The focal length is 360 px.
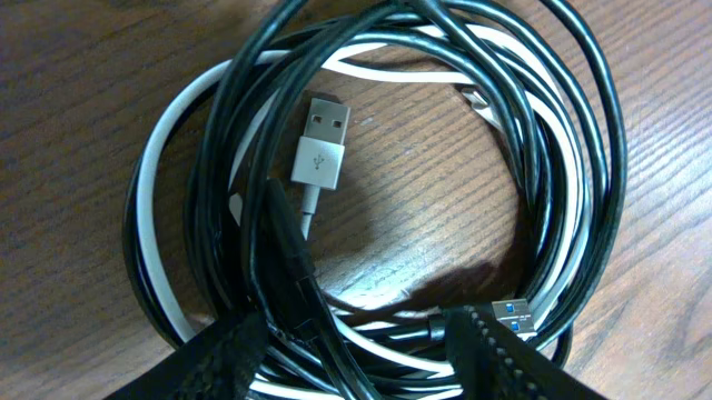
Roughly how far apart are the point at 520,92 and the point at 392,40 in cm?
4.2

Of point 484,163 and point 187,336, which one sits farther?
point 484,163

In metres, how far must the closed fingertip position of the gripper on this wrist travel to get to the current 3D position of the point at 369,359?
0.03

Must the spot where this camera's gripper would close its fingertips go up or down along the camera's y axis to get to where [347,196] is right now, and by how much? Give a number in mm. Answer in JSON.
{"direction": "up", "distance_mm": 35}

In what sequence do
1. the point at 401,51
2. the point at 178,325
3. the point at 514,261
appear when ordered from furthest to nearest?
the point at 514,261, the point at 401,51, the point at 178,325

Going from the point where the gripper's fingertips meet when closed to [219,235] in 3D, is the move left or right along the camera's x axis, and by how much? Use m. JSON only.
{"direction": "left", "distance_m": 0.036}

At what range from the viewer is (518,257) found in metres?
0.14

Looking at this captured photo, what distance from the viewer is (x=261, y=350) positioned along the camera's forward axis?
3.87 inches

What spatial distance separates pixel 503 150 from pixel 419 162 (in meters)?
0.04

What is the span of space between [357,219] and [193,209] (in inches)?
2.01

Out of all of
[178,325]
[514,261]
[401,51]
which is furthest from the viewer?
[514,261]

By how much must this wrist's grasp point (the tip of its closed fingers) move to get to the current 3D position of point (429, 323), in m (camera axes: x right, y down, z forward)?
(0.025, 0.009, 0.028)

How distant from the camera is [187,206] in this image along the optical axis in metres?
0.10

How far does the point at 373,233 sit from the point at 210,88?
0.07m

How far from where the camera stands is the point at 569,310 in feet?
0.41

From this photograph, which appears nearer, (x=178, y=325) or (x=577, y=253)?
(x=178, y=325)

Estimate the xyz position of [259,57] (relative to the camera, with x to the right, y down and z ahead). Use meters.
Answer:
(-0.026, -0.037, 0.093)

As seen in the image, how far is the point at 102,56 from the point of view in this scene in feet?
0.31

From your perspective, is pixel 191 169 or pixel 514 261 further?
pixel 514 261

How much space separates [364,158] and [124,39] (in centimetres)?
7.5

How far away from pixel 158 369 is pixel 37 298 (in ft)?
0.21

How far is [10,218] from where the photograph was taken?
0.09 metres

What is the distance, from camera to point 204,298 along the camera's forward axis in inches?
3.88

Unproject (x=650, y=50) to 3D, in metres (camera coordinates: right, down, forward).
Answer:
(0.125, -0.064, 0.154)

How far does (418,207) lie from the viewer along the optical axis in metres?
0.13

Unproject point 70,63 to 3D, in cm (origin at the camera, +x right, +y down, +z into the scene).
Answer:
(-7.5, -3.6, 9.3)

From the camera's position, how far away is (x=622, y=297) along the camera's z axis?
0.17 meters
